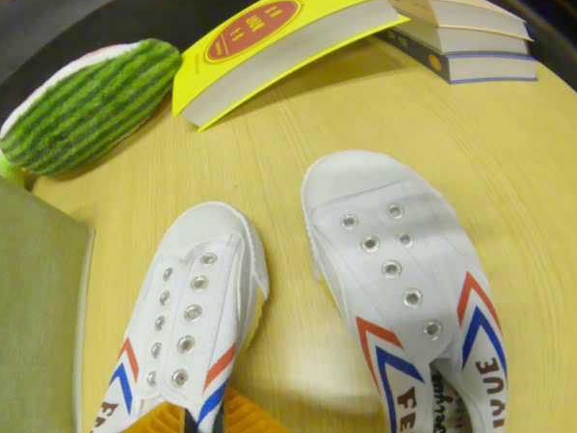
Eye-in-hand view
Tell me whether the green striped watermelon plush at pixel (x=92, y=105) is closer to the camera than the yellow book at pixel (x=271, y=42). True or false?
False.
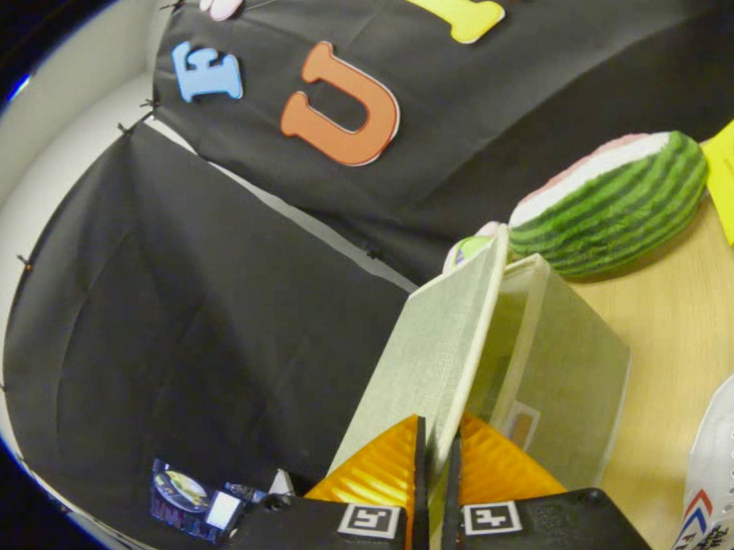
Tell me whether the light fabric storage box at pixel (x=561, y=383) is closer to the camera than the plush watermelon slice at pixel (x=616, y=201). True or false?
True.
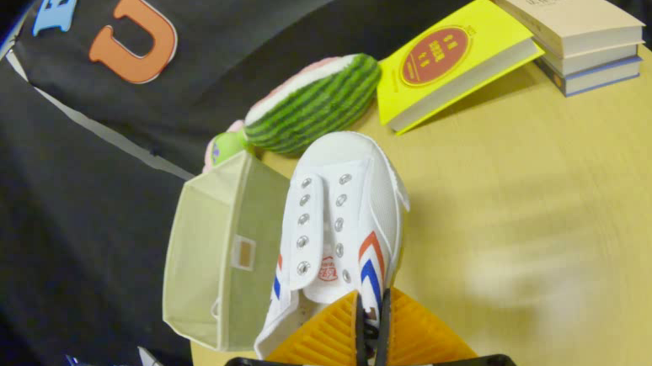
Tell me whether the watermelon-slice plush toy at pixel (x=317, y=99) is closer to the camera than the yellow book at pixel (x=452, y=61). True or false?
False.
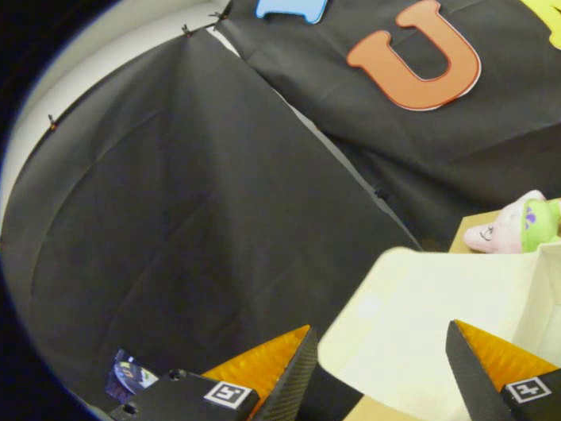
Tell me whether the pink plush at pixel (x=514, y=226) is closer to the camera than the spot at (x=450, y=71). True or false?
True.
